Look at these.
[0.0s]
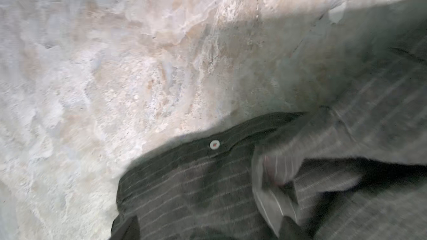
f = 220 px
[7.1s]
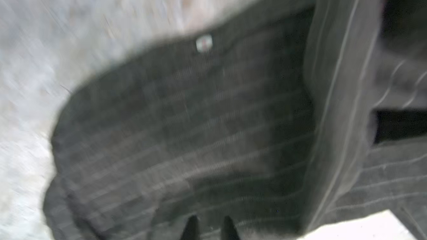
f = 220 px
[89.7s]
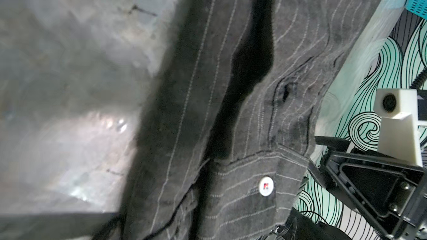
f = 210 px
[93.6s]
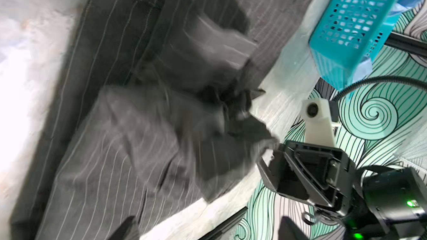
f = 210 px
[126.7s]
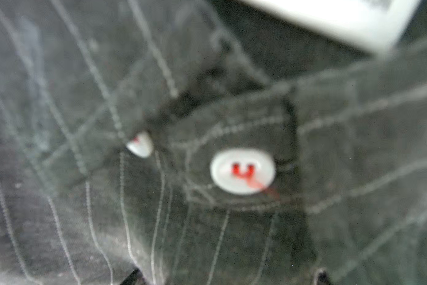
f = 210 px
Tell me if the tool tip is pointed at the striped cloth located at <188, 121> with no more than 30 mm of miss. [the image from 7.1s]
Yes.
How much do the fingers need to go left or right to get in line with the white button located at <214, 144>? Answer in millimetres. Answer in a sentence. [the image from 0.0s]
The lateral shift required before the jaws line up with the white button located at <214, 144> is 8 mm right.
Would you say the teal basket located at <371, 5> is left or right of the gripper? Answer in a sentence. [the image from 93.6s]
Relative to the end effector, the teal basket located at <371, 5> falls on the right.
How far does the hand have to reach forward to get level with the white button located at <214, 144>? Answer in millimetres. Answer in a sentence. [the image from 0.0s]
The axial distance from the jaws to the white button located at <214, 144> is 132 mm.
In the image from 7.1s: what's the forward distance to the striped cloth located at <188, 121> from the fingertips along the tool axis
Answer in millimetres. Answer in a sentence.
Counting only the direction the gripper points, the striped cloth located at <188, 121> is ahead of the jaw tips by 68 mm.
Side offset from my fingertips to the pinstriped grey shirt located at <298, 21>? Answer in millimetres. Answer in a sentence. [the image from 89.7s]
In the left-right direction, the pinstriped grey shirt located at <298, 21> is displaced from the claw by 42 mm right.
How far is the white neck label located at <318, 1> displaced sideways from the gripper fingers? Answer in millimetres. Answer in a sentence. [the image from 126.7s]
Measured left/right from the fingertips, the white neck label located at <318, 1> sits 22 mm right.
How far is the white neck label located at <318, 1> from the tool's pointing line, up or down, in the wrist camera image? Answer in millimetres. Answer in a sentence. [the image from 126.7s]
In the wrist view, the vertical jog that puts the tool tip in line with the white neck label located at <318, 1> is 97 mm up.
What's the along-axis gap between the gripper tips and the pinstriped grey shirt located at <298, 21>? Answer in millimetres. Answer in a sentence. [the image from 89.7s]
The along-axis distance from the fingertips to the pinstriped grey shirt located at <298, 21> works out to 41 mm.
